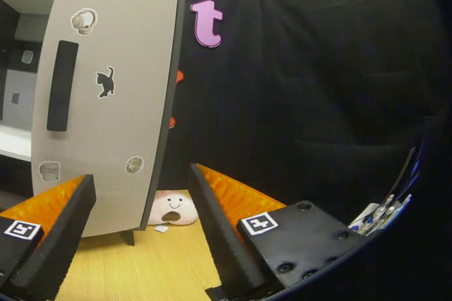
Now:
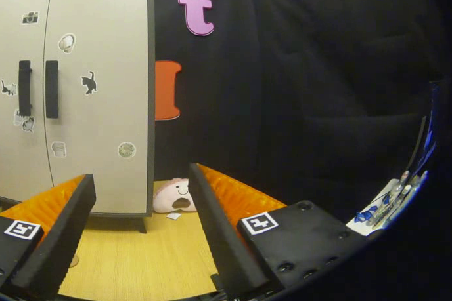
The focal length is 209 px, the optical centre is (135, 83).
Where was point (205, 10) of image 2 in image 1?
[216, 21]
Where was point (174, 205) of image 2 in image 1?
[163, 218]
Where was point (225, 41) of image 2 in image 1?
[229, 56]
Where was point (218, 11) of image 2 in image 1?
[227, 24]
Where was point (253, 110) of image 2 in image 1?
[247, 128]
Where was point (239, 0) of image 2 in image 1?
[249, 17]
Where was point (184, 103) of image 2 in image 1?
[181, 114]
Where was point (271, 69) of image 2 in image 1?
[269, 89]
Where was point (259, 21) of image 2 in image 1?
[264, 40]
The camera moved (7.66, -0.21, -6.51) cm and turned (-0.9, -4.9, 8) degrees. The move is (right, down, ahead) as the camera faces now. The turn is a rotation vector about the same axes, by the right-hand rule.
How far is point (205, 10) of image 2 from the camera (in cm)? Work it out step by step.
In image 1: (216, 21)
Lens distortion: too large to triangulate
Estimated depth ≈ 105.1 cm
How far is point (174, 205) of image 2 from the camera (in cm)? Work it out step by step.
In image 1: (163, 218)
Lens distortion: too large to triangulate
Estimated depth ≈ 64.0 cm
